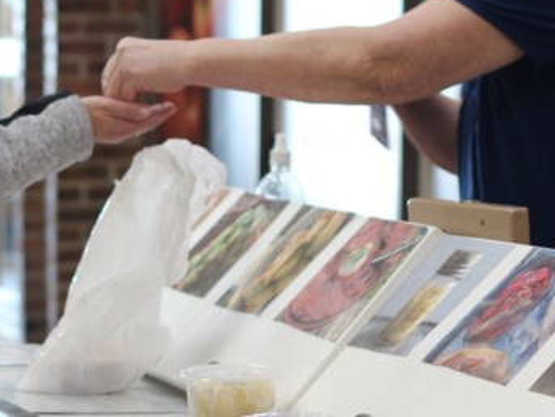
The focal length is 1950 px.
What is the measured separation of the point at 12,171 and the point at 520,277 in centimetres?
71

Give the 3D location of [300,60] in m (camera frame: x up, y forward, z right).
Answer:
(0.21, 2.80, 0.03)

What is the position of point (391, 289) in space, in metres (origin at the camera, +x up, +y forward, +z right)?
(-0.10, 2.53, 0.15)

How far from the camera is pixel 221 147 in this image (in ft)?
28.0

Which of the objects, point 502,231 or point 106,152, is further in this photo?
point 106,152

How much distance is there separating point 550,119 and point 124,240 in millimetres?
651

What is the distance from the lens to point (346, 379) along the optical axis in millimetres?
2438

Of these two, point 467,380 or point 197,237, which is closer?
point 467,380

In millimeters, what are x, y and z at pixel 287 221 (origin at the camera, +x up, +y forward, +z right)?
(-20, 3014, 15)

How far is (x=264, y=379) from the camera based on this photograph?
247cm

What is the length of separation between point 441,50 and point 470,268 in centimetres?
42

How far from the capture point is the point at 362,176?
724 cm

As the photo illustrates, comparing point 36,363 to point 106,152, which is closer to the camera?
point 36,363

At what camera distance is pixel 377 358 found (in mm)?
2413

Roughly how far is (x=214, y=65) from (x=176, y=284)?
45 centimetres

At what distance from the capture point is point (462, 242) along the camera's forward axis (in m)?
2.50

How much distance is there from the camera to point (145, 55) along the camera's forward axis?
113 inches

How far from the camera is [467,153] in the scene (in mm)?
2967

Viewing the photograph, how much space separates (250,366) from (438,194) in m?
4.21

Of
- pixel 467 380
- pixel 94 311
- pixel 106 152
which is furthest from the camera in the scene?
pixel 106 152

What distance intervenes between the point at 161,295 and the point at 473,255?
2.29 feet

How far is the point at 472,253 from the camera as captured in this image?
2.46 meters

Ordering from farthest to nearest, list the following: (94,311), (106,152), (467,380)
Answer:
(106,152) → (94,311) → (467,380)
